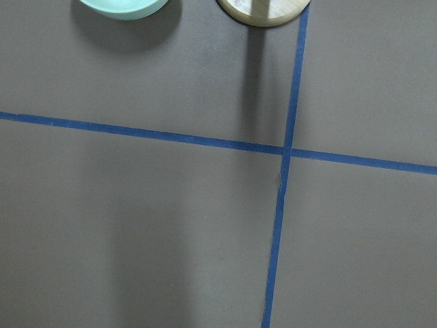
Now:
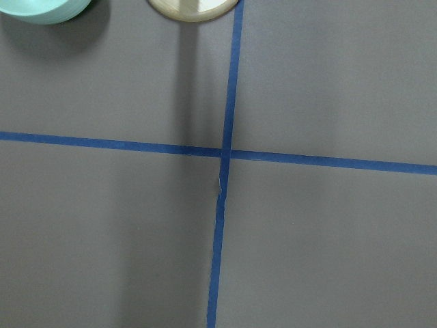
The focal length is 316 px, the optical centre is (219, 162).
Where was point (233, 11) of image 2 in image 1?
[298, 19]
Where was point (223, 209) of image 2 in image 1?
[283, 202]
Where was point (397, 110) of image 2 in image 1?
out of view
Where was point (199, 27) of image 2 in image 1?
[266, 32]
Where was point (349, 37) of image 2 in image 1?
[402, 51]
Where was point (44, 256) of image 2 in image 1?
[114, 240]
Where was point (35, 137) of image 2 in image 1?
[106, 127]
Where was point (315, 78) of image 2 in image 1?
[370, 87]
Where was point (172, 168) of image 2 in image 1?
[237, 163]
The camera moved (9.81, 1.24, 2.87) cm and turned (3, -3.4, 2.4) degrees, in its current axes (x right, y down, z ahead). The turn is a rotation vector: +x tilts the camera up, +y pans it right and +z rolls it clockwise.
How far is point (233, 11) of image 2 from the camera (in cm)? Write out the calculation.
In image 1: (298, 19)
Lens distortion: small
Corrected for the turn = (298, 19) rotated by (-3, 3.4, -2.4) degrees = (311, 33)
Shift in x = 311 − 233 = 78 px
Pixels from centre = 311 − 219 = 92 px
Depth = (focal length × move right − pixels from centre × move ahead) ÷ shift = (316 × 9.81 − 92 × 2.87) ÷ 78 = (3099.96 − 264.04) ÷ 78 = 2835.92 ÷ 78 = 36.4 cm
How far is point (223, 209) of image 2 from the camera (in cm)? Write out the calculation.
In image 1: (283, 202)
Lens distortion: small
Corrected for the turn = (283, 202) rotated by (-3, 3.4, -2.4) degrees = (305, 216)
Shift in x = 305 − 223 = 82 px
Pixels from centre = 305 − 219 = 86 px
Depth = (focal length × move right − pixels from centre × move ahead) ÷ shift = (316 × 9.81 − 86 × 2.87) ÷ 82 = (3099.96 − 246.82) ÷ 82 = 2853.14 ÷ 82 = 34.8 cm
